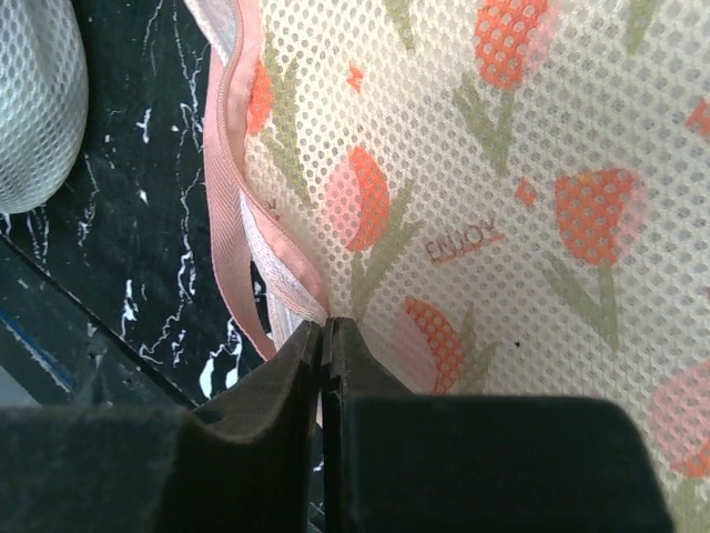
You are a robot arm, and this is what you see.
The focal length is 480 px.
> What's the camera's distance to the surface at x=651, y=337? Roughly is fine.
0.12 m
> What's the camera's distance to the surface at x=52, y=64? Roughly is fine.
0.21 m
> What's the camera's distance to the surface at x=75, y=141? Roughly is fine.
0.23 m
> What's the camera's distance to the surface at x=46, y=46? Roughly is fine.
0.20 m
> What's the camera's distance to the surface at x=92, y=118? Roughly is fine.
0.24 m
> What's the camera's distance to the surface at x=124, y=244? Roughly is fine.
0.25 m
